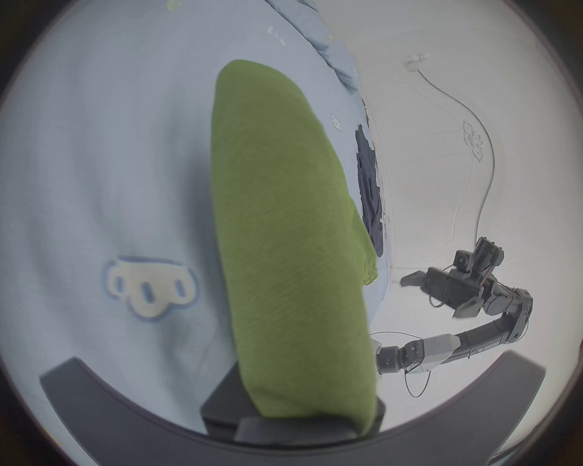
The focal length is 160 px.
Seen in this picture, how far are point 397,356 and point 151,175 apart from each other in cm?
59.2

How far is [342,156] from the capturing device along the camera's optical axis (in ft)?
1.05

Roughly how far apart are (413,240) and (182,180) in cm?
86.9

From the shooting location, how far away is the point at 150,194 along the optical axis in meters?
0.07

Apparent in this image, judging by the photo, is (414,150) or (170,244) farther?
(414,150)

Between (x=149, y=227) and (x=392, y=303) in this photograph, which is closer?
(x=149, y=227)

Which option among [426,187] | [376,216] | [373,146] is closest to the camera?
[376,216]

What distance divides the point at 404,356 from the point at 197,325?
1.706 ft

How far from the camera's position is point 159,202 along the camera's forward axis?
7.5 centimetres

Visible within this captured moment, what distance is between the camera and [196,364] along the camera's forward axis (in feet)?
0.26

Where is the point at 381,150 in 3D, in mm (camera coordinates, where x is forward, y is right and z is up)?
(737, 498, 457)

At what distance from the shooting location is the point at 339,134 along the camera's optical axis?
324 mm

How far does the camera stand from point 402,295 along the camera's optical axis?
0.65 metres

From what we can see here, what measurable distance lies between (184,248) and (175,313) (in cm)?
4.2

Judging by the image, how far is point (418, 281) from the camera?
22.0 centimetres

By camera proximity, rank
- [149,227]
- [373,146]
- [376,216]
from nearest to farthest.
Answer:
[149,227] < [376,216] < [373,146]

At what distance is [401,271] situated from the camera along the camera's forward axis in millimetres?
682

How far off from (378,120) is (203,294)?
3.604 feet

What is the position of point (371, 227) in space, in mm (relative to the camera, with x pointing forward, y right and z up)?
(412, 225, 17)

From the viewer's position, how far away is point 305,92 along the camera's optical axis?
0.728ft

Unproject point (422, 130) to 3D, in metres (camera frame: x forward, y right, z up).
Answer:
(0.574, 0.680, 0.533)

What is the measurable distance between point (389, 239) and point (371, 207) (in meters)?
0.41

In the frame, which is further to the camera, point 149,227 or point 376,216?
point 376,216
